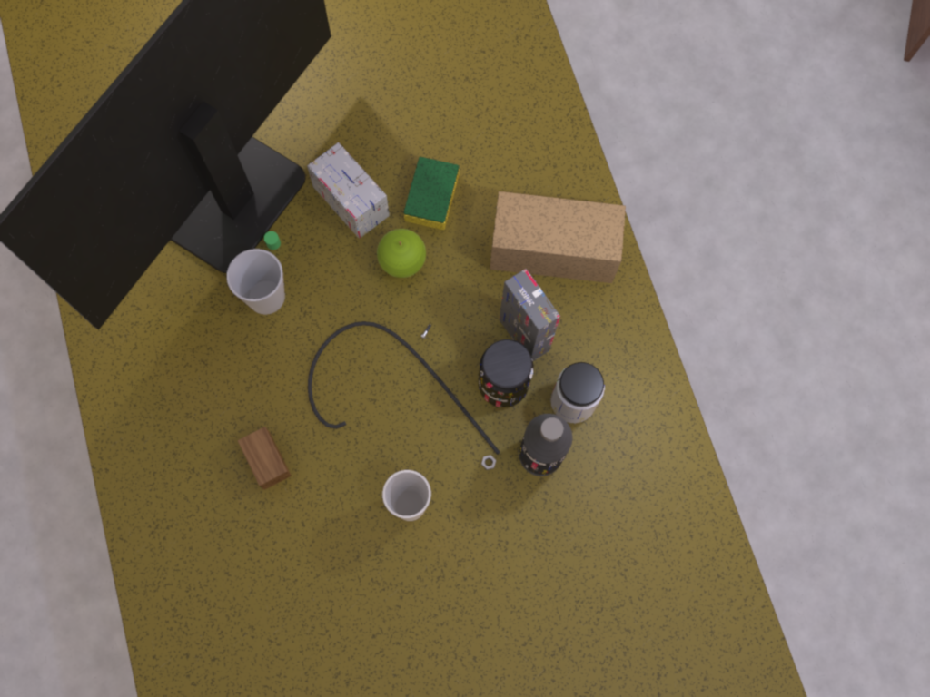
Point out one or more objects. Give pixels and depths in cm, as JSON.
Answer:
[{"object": "cup", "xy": [257, 280], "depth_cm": 163.5}]

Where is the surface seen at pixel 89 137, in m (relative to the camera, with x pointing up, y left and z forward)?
(0.253, 0.449, 1.237)

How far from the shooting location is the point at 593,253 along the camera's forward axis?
1562mm

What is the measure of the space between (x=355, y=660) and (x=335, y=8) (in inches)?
42.64

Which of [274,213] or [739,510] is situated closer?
[274,213]

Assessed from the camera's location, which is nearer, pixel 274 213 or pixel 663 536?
pixel 663 536

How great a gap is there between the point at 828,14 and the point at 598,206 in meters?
1.35

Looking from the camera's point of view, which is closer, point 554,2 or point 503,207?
point 503,207

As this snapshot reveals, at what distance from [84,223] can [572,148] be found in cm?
79.3

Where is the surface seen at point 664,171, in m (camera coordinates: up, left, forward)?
(0.418, -0.469, 2.433)

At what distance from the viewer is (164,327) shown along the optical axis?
1.62 meters

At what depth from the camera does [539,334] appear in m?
1.48

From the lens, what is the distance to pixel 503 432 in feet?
5.19

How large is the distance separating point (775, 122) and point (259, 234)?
1.39 m

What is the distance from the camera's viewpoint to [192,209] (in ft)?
5.17

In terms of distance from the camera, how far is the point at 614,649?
1493 millimetres

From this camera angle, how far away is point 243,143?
1.61 meters

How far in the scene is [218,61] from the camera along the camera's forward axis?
140.2 centimetres
